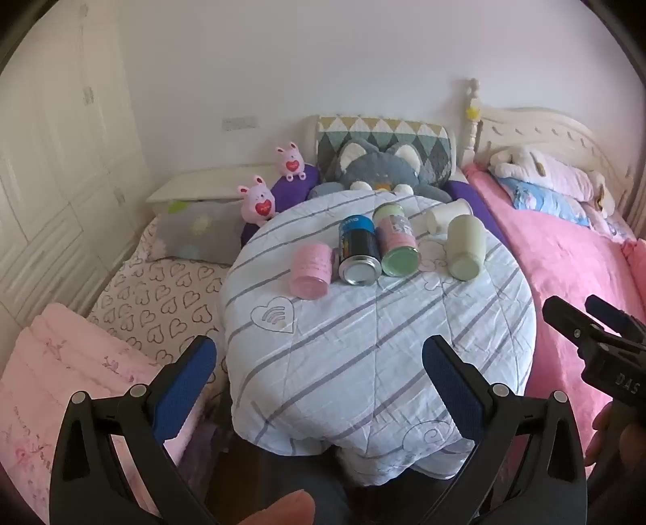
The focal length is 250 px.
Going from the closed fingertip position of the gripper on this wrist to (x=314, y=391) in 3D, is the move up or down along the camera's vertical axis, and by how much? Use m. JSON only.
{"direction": "down", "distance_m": 0.112}

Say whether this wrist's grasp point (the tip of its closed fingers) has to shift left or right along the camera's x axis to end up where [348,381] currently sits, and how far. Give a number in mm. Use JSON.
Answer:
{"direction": "right", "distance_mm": 37}

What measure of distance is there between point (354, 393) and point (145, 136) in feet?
6.805

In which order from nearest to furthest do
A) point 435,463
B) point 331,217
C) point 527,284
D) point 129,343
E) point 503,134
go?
1. point 435,463
2. point 527,284
3. point 331,217
4. point 129,343
5. point 503,134

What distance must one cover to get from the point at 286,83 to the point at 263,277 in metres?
1.204

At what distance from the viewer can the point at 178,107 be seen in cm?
121.2

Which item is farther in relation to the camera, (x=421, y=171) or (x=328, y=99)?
(x=328, y=99)

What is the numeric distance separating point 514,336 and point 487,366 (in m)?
0.080

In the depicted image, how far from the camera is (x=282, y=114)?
1.203m

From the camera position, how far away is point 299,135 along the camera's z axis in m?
1.265

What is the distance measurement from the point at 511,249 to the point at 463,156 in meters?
0.681

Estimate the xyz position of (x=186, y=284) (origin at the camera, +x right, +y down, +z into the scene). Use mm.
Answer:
(-579, 84, 998)

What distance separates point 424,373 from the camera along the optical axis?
267 mm

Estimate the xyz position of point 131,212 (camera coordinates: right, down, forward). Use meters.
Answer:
(-1.416, -0.407, 1.485)

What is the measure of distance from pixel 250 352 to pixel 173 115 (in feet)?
5.647

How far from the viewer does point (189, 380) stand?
8.1 cm

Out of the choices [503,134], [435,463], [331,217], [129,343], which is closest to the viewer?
[435,463]

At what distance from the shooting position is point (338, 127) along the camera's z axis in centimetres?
107.3

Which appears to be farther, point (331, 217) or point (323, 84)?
point (323, 84)

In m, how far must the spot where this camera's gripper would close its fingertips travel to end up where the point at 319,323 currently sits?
0.208

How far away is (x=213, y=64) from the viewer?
100.8 centimetres

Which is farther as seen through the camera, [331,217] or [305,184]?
[305,184]

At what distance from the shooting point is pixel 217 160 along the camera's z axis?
1.472 m

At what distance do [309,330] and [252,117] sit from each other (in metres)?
1.369

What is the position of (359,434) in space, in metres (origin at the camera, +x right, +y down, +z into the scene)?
(0.048, 0.188, 0.229)

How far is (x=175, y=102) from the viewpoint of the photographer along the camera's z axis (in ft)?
3.892

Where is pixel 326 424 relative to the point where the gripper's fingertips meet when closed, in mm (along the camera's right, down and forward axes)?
(11, 145, 110)
